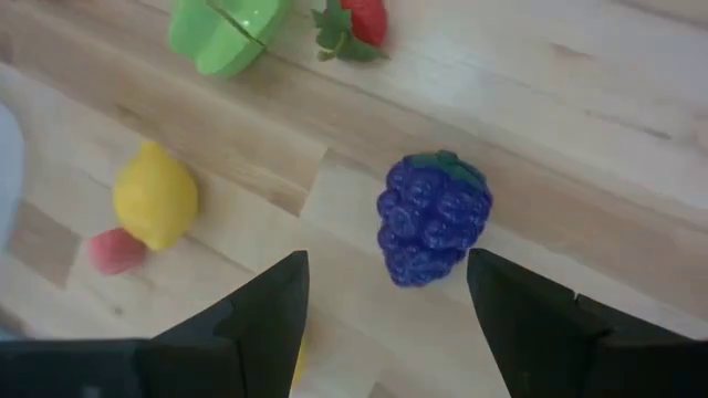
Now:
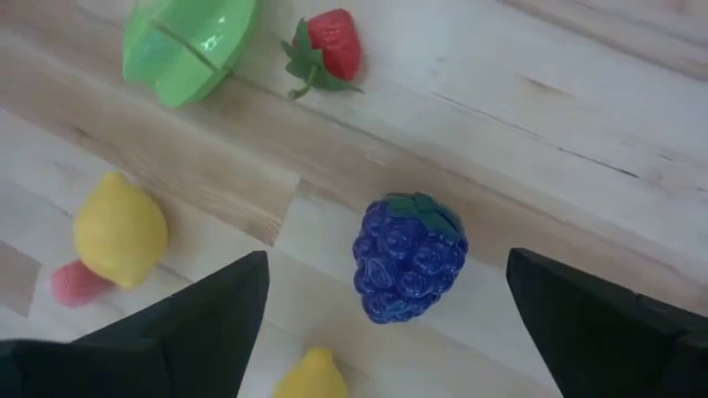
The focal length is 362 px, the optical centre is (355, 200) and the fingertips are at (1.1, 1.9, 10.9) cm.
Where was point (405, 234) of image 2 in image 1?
[429, 183]
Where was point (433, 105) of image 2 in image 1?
[458, 73]
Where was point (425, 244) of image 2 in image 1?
[449, 193]
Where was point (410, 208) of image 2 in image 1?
[434, 160]
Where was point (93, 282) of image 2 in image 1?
[128, 251]
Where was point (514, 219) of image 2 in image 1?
[538, 182]
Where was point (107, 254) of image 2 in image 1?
[142, 218]
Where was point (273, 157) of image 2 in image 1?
[302, 129]
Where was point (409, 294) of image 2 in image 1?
[433, 245]
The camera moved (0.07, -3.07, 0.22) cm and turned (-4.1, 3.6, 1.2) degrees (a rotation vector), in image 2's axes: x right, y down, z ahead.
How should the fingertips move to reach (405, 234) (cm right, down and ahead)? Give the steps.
Same point in image 1: (429, 183)
Lens distortion: small
Without the rotation = (429, 183) rotated by (4.1, -3.6, -1.2) degrees = (405, 156)
Shift in y = 156 - 234 = -78 px
Pixels from centre = 156 - 200 = -44 px
Depth = (focal length · move down - pixels from centre · move ahead) / shift = (362 · (-3.07) - (-44) · 0.22) / (-78) = (-1111.34 - (-9.68)) / (-78) = -1101.66 / (-78) = 14.1 cm
Right of the camera = (x - centre x) · depth / focal length = (405 - 355) · 14.1 / 362 = 1.9 cm
Down from the camera = (y - centre y) · depth / focal length = (234 - 200) · 14.1 / 362 = 1.3 cm
Offset = (right, down, depth) - fingertips = (1.9, 1.3, 14.1) - (1.1, 1.9, 10.9) = (0.8, -0.6, 3.2) cm
Between the fingers? no
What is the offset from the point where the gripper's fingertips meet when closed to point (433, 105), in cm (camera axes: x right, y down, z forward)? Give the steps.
Same point in image 1: (458, 73)
Lens distortion: small
Without the rotation = (458, 73) rotated by (4.1, -3.6, -1.2) degrees = (433, 43)
Shift in y = 43 - 105 = -62 px
Pixels from centre = 43 - 200 = -157 px
Depth = (focal length · move down - pixels from centre · move ahead) / shift = (362 · (-3.07) - (-157) · 0.22) / (-62) = (-1111.34 - (-34.54)) / (-62) = -1076.8 / (-62) = 17.4 cm
Right of the camera = (x - centre x) · depth / focal length = (433 - 355) · 17.4 / 362 = 3.7 cm
Down from the camera = (y - centre y) · depth / focal length = (105 - 200) · 17.4 / 362 = -4.6 cm
Offset = (right, down, depth) - fingertips = (3.7, -4.6, 17.4) - (1.1, 1.9, 10.9) = (2.6, -6.5, 6.5) cm
Between the fingers? no
